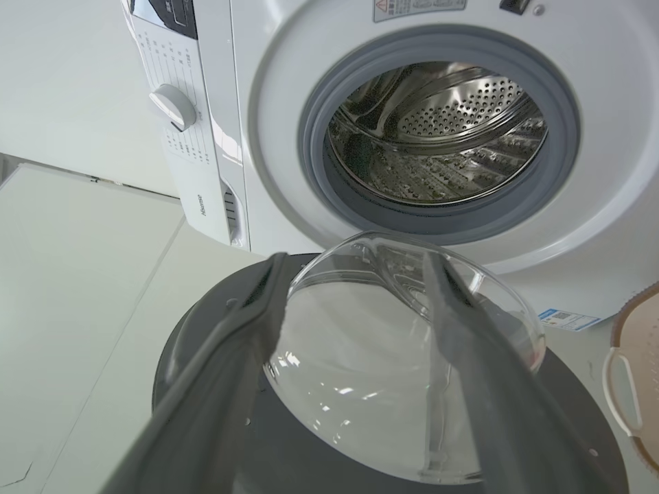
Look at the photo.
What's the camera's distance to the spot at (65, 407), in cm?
roughly 99.8 cm
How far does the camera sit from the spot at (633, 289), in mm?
roughly 527 mm
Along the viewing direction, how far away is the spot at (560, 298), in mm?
roughly 590 mm
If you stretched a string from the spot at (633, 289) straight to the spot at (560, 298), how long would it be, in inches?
roughly 4.4 in
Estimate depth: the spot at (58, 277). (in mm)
roughly 1233 mm
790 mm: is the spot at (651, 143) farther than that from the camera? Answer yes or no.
no
